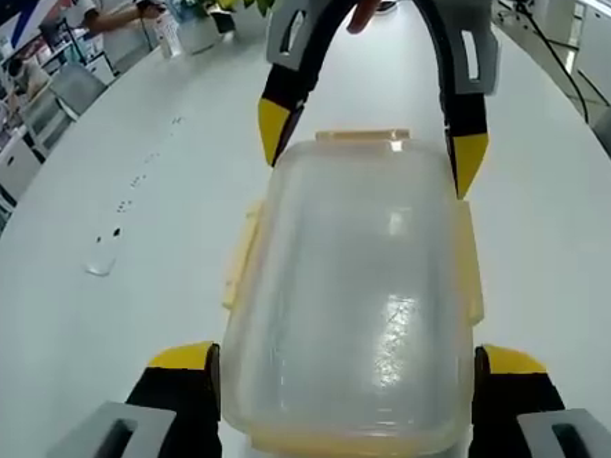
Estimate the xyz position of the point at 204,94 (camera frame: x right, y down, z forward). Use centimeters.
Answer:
(-18.4, -22.9, 45.1)

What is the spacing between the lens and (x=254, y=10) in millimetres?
519

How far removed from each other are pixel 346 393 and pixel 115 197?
0.379m

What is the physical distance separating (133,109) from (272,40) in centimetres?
57.5

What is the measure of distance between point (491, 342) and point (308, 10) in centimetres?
22.0

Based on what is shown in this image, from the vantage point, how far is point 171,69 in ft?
2.075

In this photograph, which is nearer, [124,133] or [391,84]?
[391,84]

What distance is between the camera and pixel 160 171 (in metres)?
0.342

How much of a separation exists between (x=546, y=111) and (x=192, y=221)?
1.425 ft

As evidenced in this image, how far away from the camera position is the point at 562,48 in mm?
1731

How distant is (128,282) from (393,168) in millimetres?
266

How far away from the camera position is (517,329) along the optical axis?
0.146 meters

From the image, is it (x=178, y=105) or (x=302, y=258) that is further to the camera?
(x=178, y=105)

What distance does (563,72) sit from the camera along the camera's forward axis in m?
1.475

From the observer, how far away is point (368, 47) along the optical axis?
422 millimetres

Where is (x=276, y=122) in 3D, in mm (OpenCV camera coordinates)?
(-18, -61, 161)

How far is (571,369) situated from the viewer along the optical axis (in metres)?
0.115

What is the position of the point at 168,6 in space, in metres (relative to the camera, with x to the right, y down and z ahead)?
(-0.371, -0.536, 0.510)

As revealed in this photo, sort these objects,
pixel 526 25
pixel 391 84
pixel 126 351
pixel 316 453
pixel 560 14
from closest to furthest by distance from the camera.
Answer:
pixel 316 453 < pixel 126 351 < pixel 391 84 < pixel 560 14 < pixel 526 25

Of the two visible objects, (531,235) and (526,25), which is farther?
(526,25)

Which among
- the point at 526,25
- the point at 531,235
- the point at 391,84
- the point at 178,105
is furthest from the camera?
the point at 526,25

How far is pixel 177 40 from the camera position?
625 millimetres

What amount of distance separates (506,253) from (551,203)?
2.98 inches
